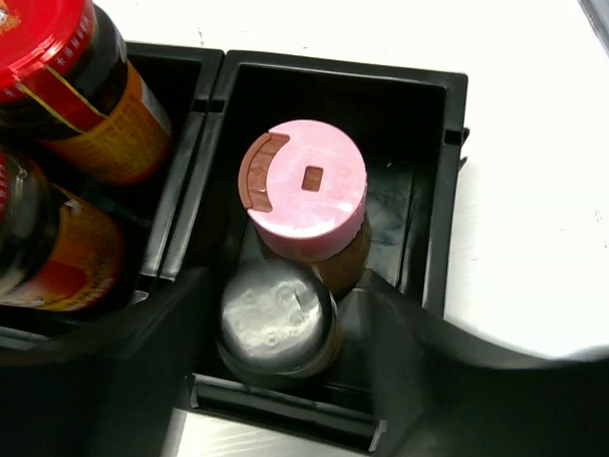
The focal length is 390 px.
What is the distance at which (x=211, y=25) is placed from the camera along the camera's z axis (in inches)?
12.15

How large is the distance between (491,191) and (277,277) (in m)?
0.169

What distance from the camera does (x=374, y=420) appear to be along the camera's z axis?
0.574 feet

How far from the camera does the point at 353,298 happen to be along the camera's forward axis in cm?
23.4

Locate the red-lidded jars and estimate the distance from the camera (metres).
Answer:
(29, 37), 0.138 metres

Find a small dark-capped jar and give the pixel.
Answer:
[277,321]

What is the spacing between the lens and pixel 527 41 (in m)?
0.280

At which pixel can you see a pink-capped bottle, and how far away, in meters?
(303, 187), 0.137 meters

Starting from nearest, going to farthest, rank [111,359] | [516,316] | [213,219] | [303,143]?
[111,359]
[303,143]
[213,219]
[516,316]

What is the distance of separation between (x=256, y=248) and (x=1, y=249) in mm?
137

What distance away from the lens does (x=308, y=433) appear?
0.184 meters

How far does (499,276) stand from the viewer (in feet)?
0.761

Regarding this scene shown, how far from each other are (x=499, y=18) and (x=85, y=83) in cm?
28.2

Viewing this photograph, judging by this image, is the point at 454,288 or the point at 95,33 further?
the point at 454,288

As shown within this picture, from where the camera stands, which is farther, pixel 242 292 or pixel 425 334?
pixel 242 292

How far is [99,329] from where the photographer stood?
8.5 centimetres

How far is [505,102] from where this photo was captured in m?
0.266

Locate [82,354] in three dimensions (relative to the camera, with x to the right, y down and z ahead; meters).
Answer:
(-0.039, 0.022, 0.068)

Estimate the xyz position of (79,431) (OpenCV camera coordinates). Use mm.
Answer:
(-38, 34, 65)

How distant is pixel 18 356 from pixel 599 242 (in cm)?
28.0
